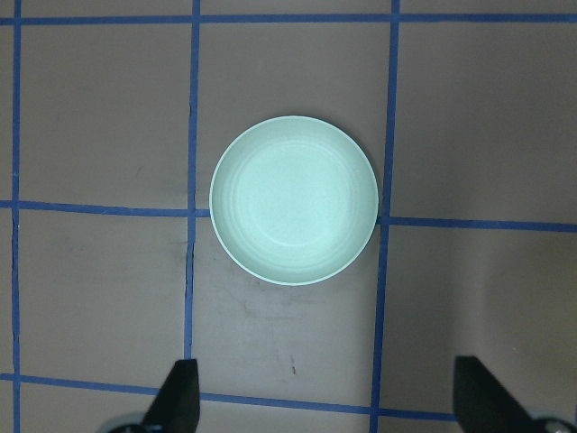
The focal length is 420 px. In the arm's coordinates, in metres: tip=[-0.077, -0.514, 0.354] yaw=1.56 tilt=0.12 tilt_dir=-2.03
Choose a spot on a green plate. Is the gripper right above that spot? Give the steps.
Green plate: pixel (295, 198)
Where the gripper would land: (332, 249)
Offset right in the picture: about -0.046 m
Offset up in the picture: about 0.063 m
Picture right, in the arm's axes = (cos(yaw), sin(yaw)) = (cos(1.56), sin(1.56)) = (0.011, 1.000)
Picture up, in the arm's axes = (-sin(yaw), cos(yaw)) = (-1.000, 0.011)
Move = offset right * picture right + offset up * picture up = -0.046 * (0.011, 1.000) + 0.063 * (-1.000, 0.011) = (-0.064, -0.045) m
New position = tip + move = (-0.077, -0.514) + (-0.064, -0.045) = (-0.141, -0.559) m
Distance to move = sqrt((-0.064)^2 + (-0.045)^2) = 0.078 m
Lined up (within 0.02 m)? 0.078 >= 0.02, so no
